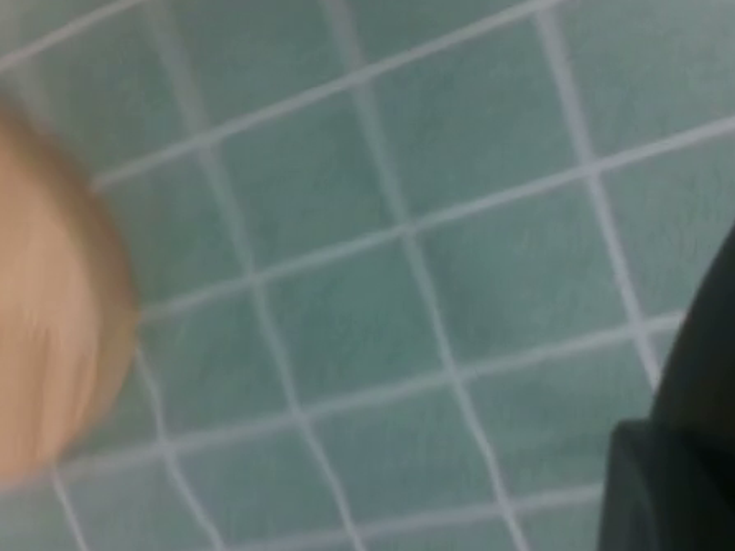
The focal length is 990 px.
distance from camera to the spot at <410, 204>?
25.8 cm
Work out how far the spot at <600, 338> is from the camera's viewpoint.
24.8 cm
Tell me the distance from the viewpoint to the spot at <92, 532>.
33.1 cm
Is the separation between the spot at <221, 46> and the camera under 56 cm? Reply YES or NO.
YES
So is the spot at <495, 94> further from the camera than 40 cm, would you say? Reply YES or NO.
NO
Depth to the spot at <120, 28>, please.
27.7 cm
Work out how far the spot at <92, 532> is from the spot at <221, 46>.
17.0 cm
